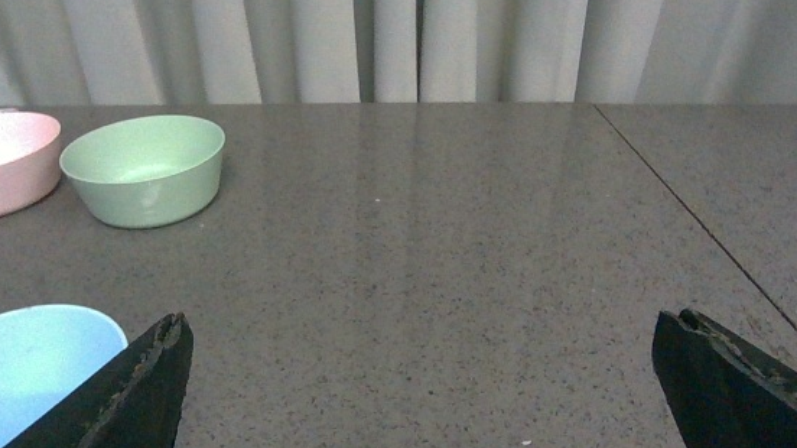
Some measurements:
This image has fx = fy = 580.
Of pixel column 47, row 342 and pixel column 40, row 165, pixel column 40, row 165 is lower.
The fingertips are 152 millimetres off the work surface.
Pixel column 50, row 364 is 53 millimetres above the work surface.
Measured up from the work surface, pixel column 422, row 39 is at 68 millimetres.
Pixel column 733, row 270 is 0 millimetres above the work surface.
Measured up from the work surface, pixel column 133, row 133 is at 33 millimetres.
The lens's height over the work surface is 222 millimetres.
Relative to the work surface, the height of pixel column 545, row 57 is 51 millimetres.
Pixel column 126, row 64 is 45 millimetres above the work surface.
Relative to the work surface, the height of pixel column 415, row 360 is 0 millimetres.
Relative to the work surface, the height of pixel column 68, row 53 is 54 millimetres.
